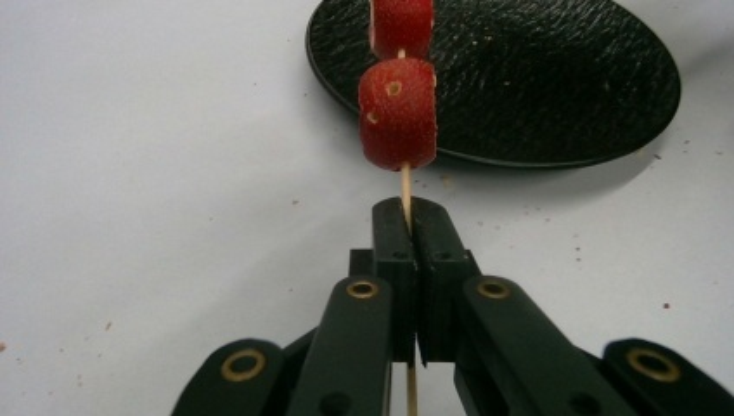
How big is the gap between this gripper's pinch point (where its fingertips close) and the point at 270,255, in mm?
66

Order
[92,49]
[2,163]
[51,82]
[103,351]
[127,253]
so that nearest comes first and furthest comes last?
1. [103,351]
2. [127,253]
3. [2,163]
4. [51,82]
5. [92,49]

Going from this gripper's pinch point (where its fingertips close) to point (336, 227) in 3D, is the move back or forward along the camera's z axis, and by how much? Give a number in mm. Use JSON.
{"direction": "forward", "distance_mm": 50}

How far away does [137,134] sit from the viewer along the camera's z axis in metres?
0.20

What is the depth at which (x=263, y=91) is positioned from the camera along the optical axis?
218mm

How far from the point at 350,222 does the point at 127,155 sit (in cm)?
11.9

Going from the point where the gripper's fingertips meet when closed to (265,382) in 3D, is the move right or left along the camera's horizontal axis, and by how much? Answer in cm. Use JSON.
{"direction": "left", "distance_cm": 2.4}

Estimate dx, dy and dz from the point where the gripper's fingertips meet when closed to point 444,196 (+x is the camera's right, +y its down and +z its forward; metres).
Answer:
(0.026, -0.013, 0.062)

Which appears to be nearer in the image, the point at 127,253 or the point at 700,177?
the point at 127,253

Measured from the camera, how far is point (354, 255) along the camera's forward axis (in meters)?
0.09

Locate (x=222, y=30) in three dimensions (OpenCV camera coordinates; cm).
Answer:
(-9.9, -12.2, 25.6)

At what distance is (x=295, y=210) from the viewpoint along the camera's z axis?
0.17m

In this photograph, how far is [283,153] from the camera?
18.9cm

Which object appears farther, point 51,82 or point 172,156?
point 51,82

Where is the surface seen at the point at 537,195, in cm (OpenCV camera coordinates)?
(8.0, -0.6, 17.7)

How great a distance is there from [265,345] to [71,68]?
0.845 ft

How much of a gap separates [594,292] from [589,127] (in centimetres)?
8.3

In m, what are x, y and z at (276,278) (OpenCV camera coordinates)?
(-0.036, 0.028, 0.149)

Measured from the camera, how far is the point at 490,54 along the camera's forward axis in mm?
232

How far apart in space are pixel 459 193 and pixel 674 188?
0.350 ft

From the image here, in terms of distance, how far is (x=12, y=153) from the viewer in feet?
0.61

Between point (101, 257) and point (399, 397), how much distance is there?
0.13 meters

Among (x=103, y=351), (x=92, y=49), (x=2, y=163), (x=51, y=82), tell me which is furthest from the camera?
(x=92, y=49)

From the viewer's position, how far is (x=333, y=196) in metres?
0.17

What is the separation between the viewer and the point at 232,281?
0.15 m

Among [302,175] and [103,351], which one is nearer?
[103,351]

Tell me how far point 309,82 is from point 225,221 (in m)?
0.10
